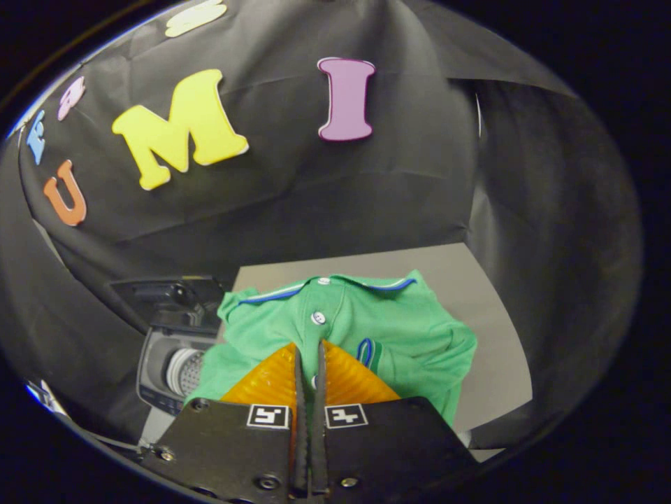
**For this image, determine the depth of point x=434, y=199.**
63.7 cm.

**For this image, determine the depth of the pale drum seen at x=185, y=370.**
45.8 cm.

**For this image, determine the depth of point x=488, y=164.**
47.8 cm.

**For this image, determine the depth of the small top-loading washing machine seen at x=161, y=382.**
37.2 cm.

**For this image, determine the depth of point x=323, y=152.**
53.1 cm.

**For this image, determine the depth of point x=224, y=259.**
73.1 cm.

